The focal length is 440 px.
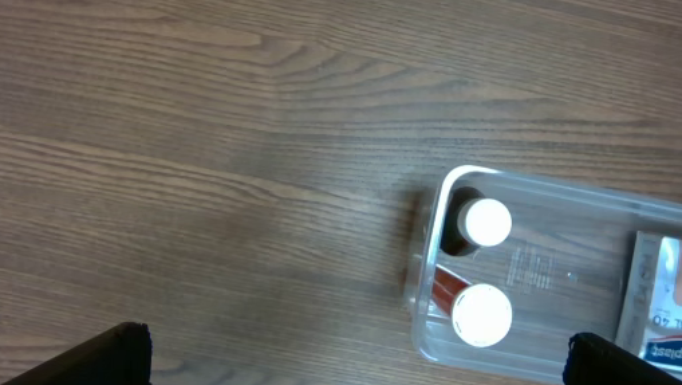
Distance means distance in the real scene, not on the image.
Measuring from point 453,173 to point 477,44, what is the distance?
6.64 inches

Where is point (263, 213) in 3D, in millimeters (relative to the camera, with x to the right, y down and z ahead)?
(-66, 18, 373)

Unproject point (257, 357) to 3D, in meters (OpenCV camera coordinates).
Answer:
(-0.070, 0.139, 0.368)

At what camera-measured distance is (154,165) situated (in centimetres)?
37.1

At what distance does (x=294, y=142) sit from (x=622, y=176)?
30.3 centimetres

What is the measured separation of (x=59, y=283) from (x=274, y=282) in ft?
0.573

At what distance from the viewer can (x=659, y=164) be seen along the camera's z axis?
0.394 m

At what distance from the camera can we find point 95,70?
1.223 feet

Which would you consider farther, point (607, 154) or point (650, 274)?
point (607, 154)

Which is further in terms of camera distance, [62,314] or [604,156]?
[604,156]

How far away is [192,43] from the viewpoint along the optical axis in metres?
0.378

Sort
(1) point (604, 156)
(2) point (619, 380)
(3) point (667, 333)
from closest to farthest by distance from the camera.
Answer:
(2) point (619, 380) < (3) point (667, 333) < (1) point (604, 156)

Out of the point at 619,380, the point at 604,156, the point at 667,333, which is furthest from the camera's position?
the point at 604,156

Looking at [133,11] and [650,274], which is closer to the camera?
[650,274]

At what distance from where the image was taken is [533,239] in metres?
0.384

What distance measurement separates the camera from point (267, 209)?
14.72 inches

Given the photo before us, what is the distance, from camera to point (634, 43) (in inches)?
15.69

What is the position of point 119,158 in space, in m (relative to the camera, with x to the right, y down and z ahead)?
(-0.185, -0.028, 0.370)

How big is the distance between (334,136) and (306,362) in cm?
19.5

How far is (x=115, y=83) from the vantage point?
37.3cm

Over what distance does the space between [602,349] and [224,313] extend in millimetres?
330

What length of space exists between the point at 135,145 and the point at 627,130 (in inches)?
17.36

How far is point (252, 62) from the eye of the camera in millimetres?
380
